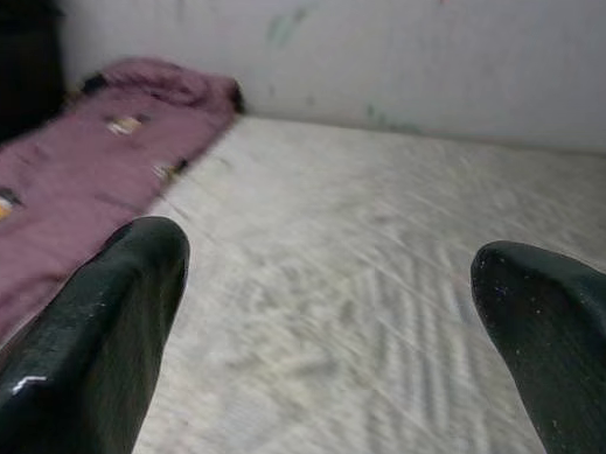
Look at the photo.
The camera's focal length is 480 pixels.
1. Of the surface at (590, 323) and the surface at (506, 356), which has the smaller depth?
I'd say the surface at (590, 323).
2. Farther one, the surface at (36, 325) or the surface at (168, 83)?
I think the surface at (168, 83).
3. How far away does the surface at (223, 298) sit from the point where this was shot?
Roughly 71.0 cm.
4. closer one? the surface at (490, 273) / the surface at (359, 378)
The closer one is the surface at (490, 273).
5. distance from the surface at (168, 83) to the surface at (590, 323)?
It's about 143.2 cm.
